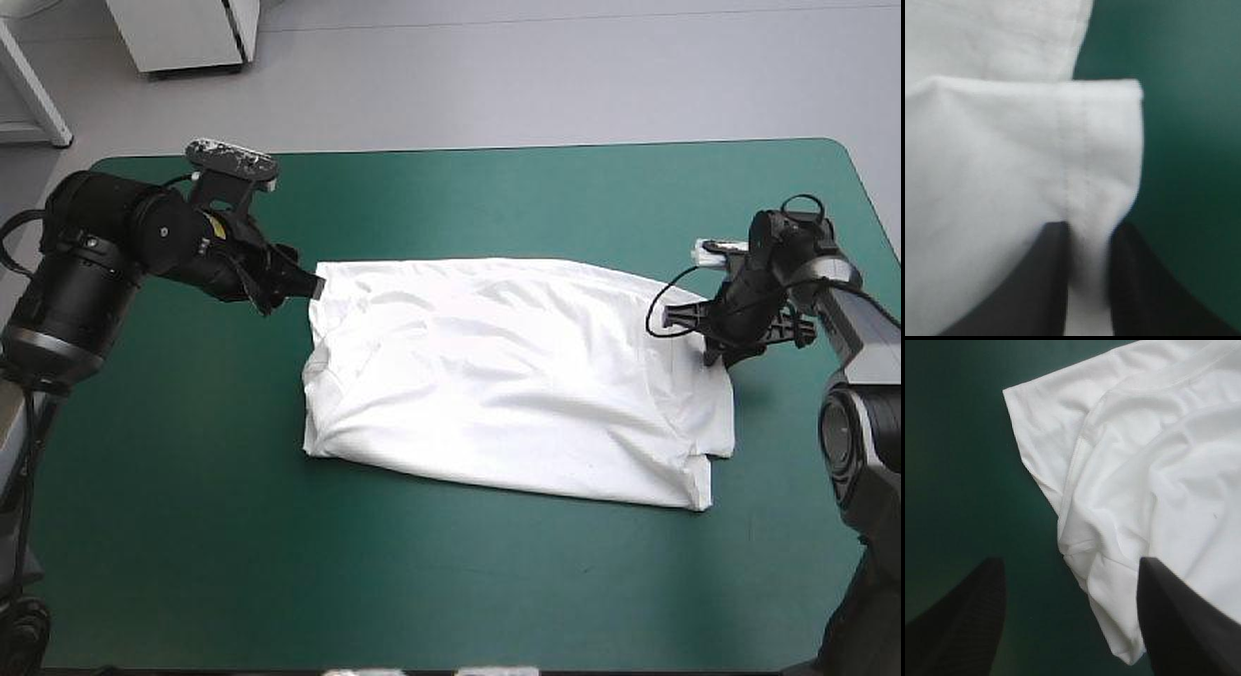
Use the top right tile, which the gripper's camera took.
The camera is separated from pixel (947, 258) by 6 inches.
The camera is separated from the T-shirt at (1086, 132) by 5 inches.
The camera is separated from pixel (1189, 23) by 4 inches.
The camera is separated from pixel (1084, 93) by 4 inches.
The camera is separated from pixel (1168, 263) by 5 inches.
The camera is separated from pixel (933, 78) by 5 inches.
